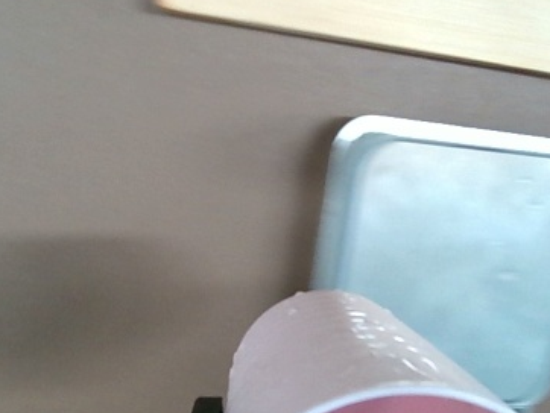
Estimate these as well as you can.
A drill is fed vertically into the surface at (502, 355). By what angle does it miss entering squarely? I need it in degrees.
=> about 2°
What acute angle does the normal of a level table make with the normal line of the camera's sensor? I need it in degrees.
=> about 18°
